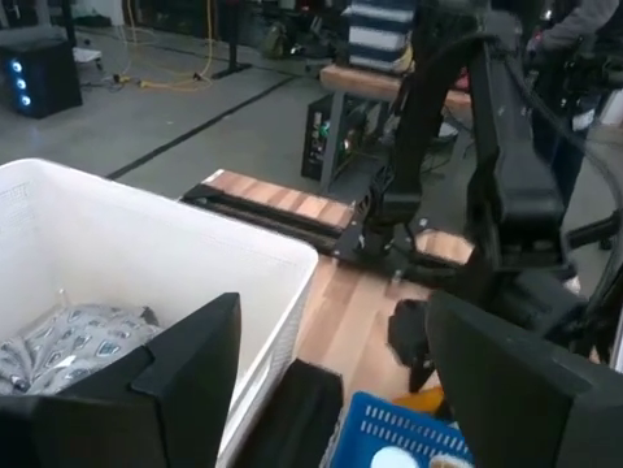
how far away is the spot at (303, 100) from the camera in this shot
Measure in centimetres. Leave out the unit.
432
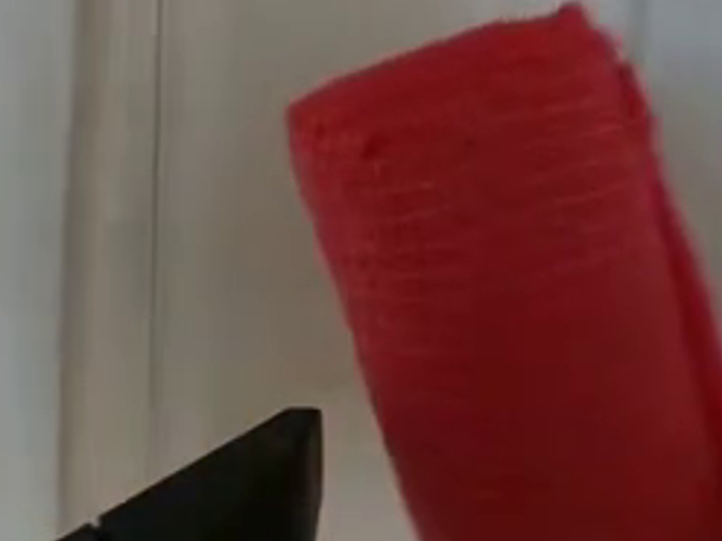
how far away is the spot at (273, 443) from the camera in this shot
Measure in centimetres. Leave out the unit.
10
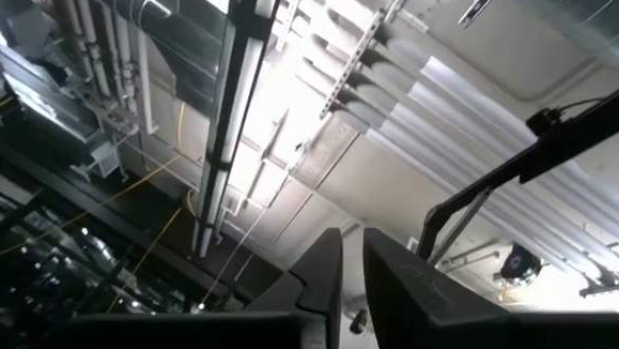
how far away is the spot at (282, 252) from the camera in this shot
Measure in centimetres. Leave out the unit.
498
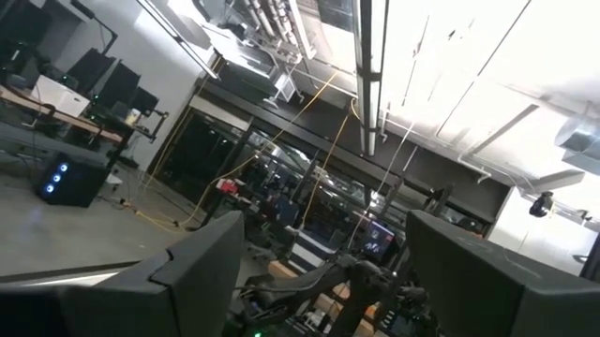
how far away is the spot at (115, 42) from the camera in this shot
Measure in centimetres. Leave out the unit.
428
